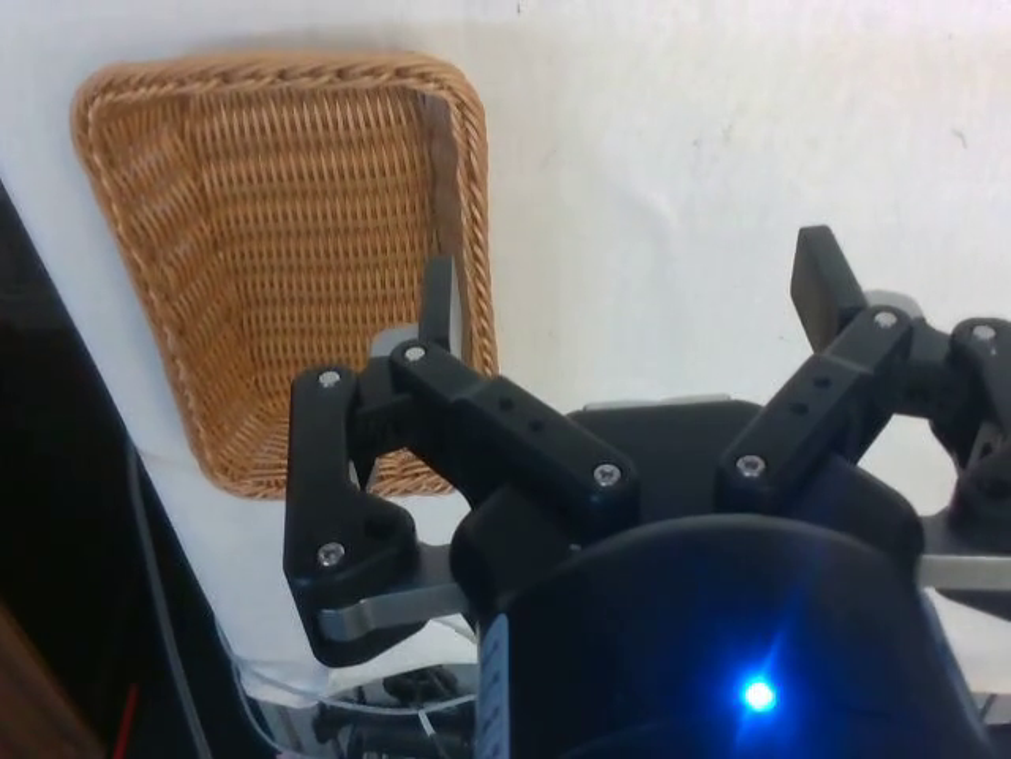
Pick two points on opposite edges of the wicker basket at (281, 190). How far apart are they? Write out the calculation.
Real span ≈ 20.1 cm
Opposite edges: (142, 302), (486, 170)
Apparent span = sqrt((486 - 142)^2 + (302 - 170)^2) = 368 px
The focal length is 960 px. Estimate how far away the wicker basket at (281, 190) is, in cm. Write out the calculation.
Depth = focal length * real span / apparent span = 960 * 20.1 / 368 = 52.4 cm
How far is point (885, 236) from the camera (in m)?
0.580
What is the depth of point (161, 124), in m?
0.492
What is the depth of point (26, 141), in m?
0.519
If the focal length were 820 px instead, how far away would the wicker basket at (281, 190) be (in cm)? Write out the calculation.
Depth = focal length * real span / apparent span = 820 * 20.1 / 368 = 44.8 cm
